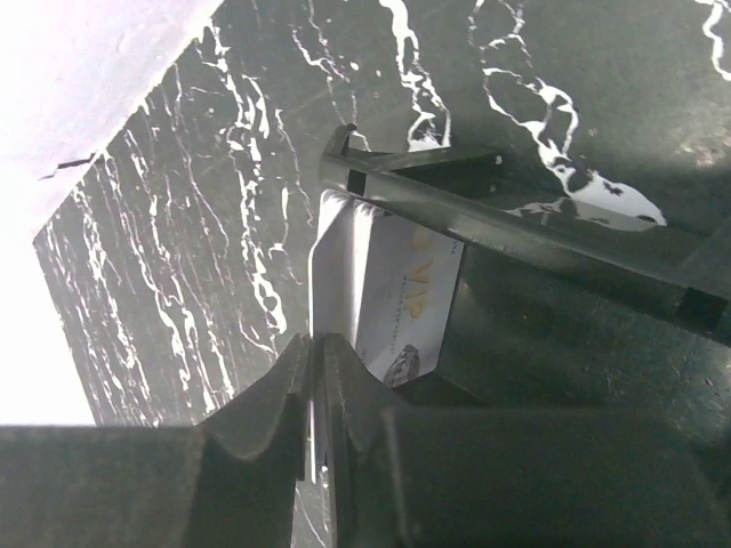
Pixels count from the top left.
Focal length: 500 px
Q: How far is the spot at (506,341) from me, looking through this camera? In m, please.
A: 0.215 m
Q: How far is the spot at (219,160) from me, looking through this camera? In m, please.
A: 0.329 m
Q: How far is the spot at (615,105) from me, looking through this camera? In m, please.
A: 0.170 m
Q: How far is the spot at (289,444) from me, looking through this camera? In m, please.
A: 0.081 m
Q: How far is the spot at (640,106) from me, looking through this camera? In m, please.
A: 0.166 m
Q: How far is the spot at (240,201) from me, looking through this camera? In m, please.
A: 0.324 m
